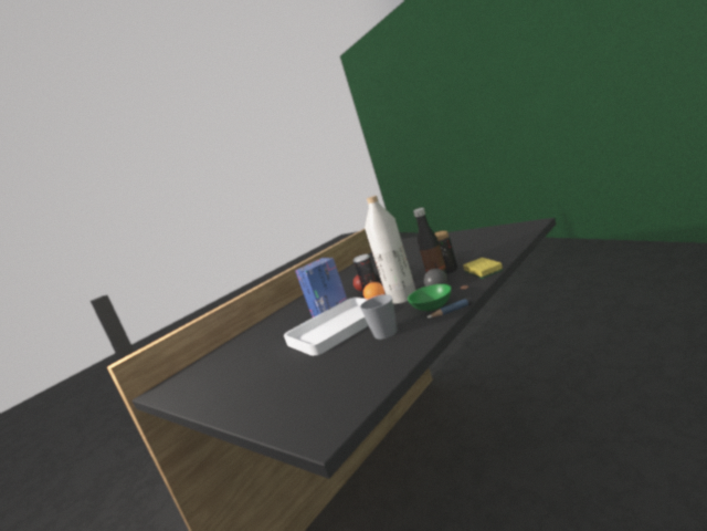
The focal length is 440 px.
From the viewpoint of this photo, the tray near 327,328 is 4.1 feet away.
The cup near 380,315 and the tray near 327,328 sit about 0.8 feet from each other.
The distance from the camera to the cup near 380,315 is 3.4 feet.
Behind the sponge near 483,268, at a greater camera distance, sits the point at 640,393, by 1.6 feet.
